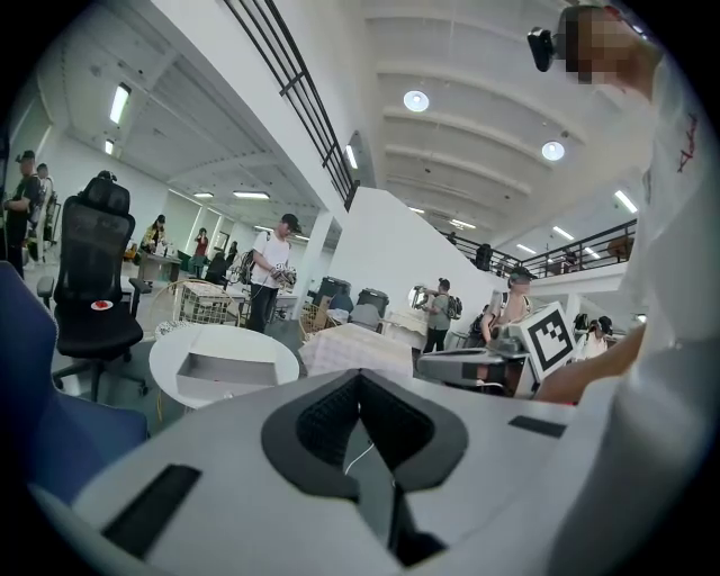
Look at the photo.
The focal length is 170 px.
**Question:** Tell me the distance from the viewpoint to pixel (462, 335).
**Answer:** 309.3 centimeters

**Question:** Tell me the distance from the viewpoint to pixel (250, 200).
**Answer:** 427.6 centimeters

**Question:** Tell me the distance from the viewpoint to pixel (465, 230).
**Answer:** 775.3 centimeters

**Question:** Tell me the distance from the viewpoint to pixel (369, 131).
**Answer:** 365.6 centimeters

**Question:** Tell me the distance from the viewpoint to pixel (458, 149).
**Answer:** 398.0 centimeters

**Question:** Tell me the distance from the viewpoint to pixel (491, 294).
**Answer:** 352.6 centimeters

